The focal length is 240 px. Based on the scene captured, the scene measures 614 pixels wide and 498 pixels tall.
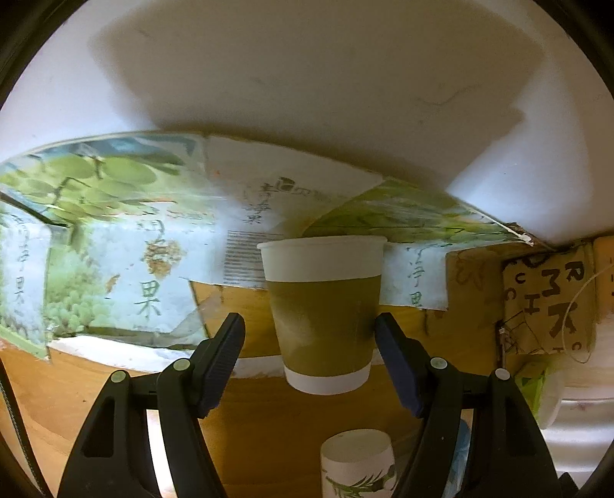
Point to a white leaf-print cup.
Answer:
[359,464]

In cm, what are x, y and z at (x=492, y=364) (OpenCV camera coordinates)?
(26.9, 15.9, 23.8)

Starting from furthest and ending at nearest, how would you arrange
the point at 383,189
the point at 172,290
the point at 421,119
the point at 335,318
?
the point at 172,290 → the point at 335,318 → the point at 383,189 → the point at 421,119

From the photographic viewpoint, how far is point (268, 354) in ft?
0.498

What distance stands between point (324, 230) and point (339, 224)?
0.016 metres

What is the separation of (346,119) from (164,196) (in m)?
0.088

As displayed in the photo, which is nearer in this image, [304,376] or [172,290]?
[304,376]

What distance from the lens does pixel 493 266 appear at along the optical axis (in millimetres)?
257

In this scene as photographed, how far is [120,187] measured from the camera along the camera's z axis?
7.9 centimetres

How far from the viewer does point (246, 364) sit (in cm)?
14.6

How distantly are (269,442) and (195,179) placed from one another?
18.2 cm

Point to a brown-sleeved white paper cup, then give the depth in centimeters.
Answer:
(324, 314), 10.7 centimeters

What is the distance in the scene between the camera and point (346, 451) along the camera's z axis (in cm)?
12.4

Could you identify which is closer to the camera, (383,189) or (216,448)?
(383,189)

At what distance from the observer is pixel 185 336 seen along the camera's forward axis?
13.4 cm

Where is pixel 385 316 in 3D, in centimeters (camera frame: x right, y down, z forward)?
(3.8, 3.0, 10.9)

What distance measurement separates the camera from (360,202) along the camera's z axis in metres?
0.101

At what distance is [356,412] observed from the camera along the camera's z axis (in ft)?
0.538

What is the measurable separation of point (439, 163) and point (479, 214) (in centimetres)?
5.0
